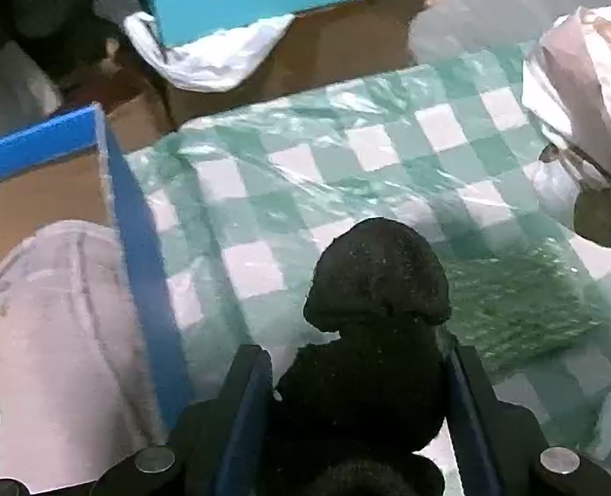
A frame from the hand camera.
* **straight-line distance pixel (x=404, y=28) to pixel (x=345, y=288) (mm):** 627
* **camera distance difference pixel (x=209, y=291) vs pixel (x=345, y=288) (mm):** 192
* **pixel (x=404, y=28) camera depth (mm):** 662
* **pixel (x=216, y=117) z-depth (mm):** 377
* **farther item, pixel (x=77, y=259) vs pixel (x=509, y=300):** pixel (x=509, y=300)
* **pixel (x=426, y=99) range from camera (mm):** 392
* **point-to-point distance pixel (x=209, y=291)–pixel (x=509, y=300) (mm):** 185
